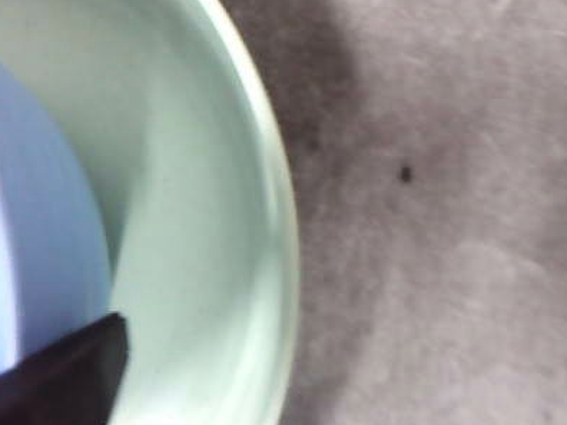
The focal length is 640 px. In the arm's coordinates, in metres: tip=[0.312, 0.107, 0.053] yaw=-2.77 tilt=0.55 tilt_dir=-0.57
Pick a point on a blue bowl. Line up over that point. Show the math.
Blue bowl: at (17, 189)
Spot straight below the gripper: (401, 312)
Gap right in the image ≈ -0.048 m
Gap up in the image ≈ 0.026 m
Image right, in the arm's axes = (cos(yaw), sin(yaw)) = (cos(-2.77), sin(-2.77)) = (-0.932, -0.363)
Image up, in the arm's axes = (-sin(yaw), cos(yaw)) = (0.363, -0.932)
Move = gap right · image right + gap up · image up = -0.048 · (-0.932, -0.363) + 0.026 · (0.363, -0.932) = (0.054, -0.007) m
Goal = tip + move = (0.312, 0.107) + (0.054, -0.007) = (0.366, 0.100) m
Distance to move = √(0.054² + (-0.007)²) = 0.054 m
Lined up before the move (within 0.02 m)? 0.054 ≥ 0.02, so no
